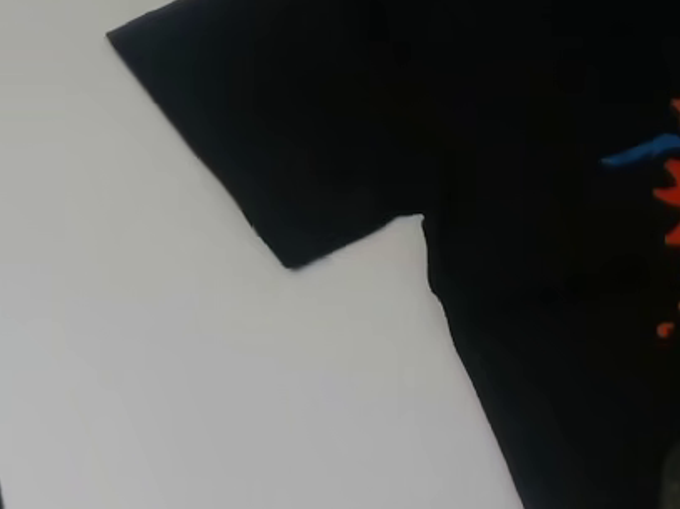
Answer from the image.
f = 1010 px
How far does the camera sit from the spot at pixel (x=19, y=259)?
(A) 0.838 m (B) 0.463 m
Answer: B
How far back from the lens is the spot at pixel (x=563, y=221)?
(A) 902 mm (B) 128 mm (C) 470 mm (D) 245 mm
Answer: C
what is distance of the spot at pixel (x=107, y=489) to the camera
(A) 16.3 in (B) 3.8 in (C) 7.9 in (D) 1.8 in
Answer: A
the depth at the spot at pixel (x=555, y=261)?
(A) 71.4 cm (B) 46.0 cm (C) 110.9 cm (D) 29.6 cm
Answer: B
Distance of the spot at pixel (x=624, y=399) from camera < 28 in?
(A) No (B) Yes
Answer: B
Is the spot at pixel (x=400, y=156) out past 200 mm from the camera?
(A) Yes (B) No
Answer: A
